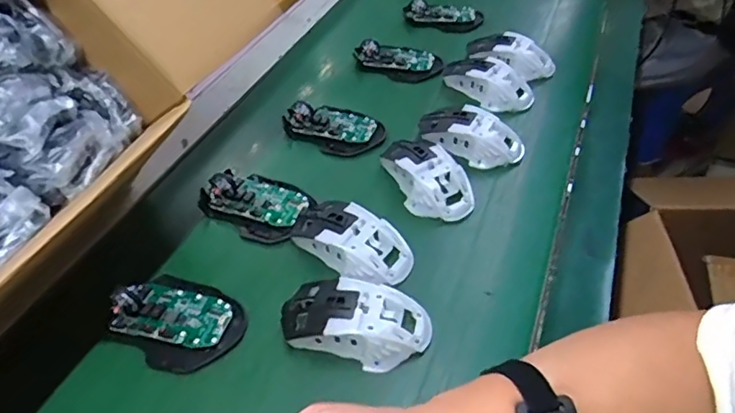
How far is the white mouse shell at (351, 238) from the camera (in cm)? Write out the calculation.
Endpoints: (302, 213), (409, 274)
Physical size ≈ 10.9 cm
Size in the image = √((409 − 302)² + (274 − 213)²) = 123 px
Focal length ≈ 560 px
Depth = focal length × physical size ÷ size in the image = 560 × 10.9 ÷ 123 = 49.6 cm
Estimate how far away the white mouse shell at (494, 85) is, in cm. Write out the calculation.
Endpoints: (453, 62), (530, 107)
Physical size ≈ 10.9 cm
Size in the image = √((530 − 453)² + (107 − 62)²) = 89 px
Depth = focal length × physical size ÷ size in the image = 560 × 10.9 ÷ 89 = 68.6 cm
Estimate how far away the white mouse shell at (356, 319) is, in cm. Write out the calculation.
Endpoints: (286, 300), (428, 347)
Physical size ≈ 11.6 cm
Size in the image = √((428 − 286)² + (347 − 300)²) = 150 px
Depth = focal length × physical size ÷ size in the image = 560 × 11.6 ÷ 150 = 43.3 cm
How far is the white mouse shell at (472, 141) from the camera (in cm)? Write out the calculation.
Endpoints: (431, 112), (518, 163)
Physical size ≈ 11.0 cm
Size in the image = √((518 − 431)² + (163 − 112)²) = 101 px
Depth = focal length × physical size ÷ size in the image = 560 × 11.0 ÷ 101 = 61.0 cm
